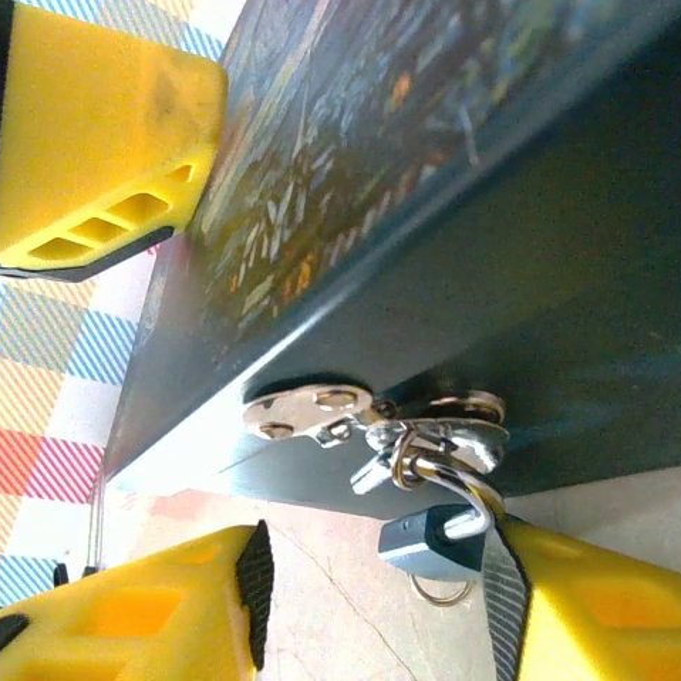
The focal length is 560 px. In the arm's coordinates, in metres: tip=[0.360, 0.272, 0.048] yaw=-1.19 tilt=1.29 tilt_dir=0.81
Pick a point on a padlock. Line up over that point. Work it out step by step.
Padlock: pixel (415, 545)
Where the gripper would land: (449, 565)
Offset right in the image ~ -0.006 m
Offset up in the image ~ 0.004 m
Image right, in the arm's axes = (cos(yaw), sin(yaw)) = (cos(-1.19), sin(-1.19)) = (0.372, -0.928)
Image up, in the arm's axes = (-sin(yaw), cos(yaw)) = (0.928, 0.372)
Move = offset right * image right + offset up * image up = -0.006 * (0.372, -0.928) + 0.004 * (0.928, 0.372) = (0.001, 0.007) m
Goal = tip + move = (0.360, 0.272) + (0.001, 0.007) = (0.361, 0.279) m
Distance to move = sqrt(0.001**2 + 0.007**2) = 0.007 m
Lined up before moving (within 0.02 m)? 0.007 < 0.02, so yes
